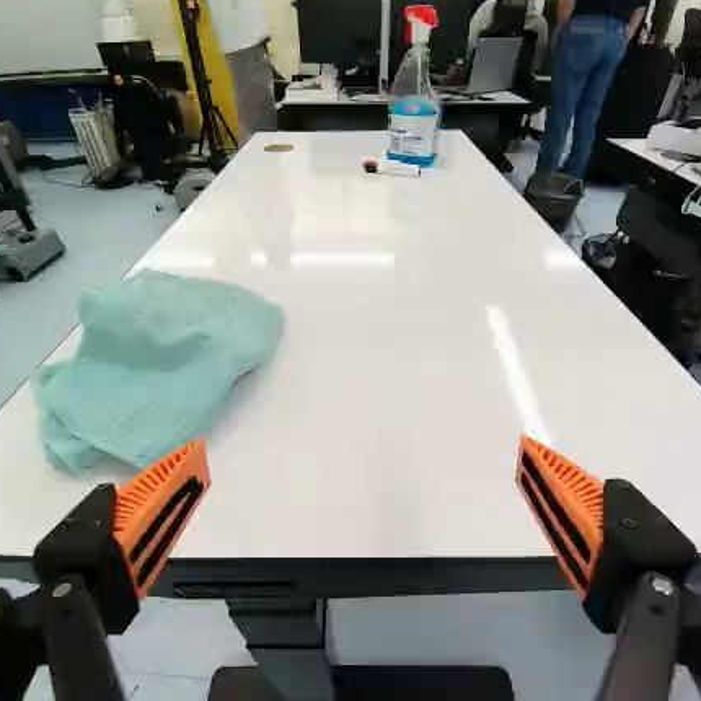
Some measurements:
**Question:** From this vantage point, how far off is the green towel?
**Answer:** roughly 0.305 m

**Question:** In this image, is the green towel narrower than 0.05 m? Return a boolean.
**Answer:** false

